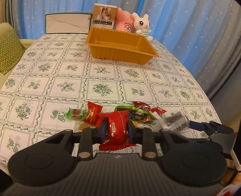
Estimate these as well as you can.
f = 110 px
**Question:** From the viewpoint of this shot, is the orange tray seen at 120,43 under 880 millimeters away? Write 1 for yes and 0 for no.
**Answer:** 1

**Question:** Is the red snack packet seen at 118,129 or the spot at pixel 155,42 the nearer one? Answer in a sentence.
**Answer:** The red snack packet seen at 118,129 is nearer the lens.

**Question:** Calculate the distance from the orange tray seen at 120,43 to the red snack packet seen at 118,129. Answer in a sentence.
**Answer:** I get 490 millimeters.

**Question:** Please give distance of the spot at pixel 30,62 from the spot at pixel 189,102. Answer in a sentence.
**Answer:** It comes to 603 millimeters.

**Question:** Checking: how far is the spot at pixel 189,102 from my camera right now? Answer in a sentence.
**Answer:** I'd say 348 millimeters.

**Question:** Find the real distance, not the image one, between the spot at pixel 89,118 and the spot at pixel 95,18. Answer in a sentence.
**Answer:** The distance is about 568 millimeters.

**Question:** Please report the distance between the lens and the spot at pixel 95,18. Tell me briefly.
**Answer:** Maybe 515 millimeters.

